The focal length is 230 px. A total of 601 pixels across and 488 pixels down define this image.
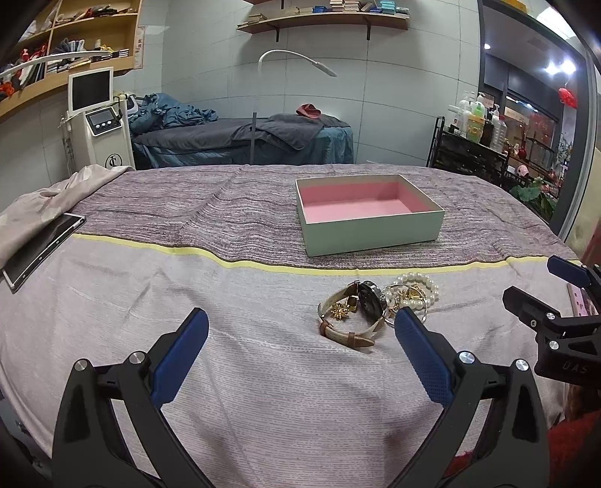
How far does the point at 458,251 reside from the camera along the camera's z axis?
274 mm

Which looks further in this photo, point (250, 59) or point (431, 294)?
point (250, 59)

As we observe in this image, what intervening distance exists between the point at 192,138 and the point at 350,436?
1.412 m

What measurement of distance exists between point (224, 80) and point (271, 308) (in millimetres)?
2090

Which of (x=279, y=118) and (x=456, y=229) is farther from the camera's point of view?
(x=279, y=118)

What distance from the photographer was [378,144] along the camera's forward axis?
1362mm

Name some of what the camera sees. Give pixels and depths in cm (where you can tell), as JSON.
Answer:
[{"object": "white machine", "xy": [98, 124]}, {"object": "pale green box", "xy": [370, 233], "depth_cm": 27.6}, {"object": "tablet", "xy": [40, 243]}, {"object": "massage table", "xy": [239, 140], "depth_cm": 95.5}, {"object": "beige cloth", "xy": [44, 195]}, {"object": "tan strap", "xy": [340, 335], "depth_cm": 17.4}]

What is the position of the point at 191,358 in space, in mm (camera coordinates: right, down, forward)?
(-47, 50, 83)

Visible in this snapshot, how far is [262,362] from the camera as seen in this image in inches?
6.32

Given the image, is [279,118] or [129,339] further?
[279,118]

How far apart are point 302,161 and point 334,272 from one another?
0.809 meters

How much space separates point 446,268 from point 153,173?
27.55 inches

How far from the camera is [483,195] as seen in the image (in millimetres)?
437

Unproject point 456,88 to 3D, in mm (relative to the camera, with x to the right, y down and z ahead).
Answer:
(940, -926, 906)

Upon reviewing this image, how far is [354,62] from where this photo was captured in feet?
3.678

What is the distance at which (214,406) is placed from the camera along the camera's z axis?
4.98 inches

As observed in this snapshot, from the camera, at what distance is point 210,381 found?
0.143 m

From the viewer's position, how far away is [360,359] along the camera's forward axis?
0.517 feet
